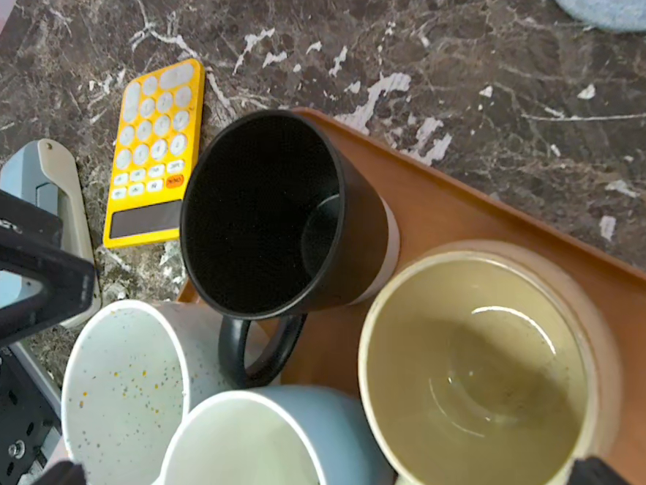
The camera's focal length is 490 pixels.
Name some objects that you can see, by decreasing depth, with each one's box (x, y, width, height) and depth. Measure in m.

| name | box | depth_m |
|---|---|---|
| yellow calculator | [103, 59, 102, 189] | 0.385 |
| black mug | [180, 111, 219, 277] | 0.292 |

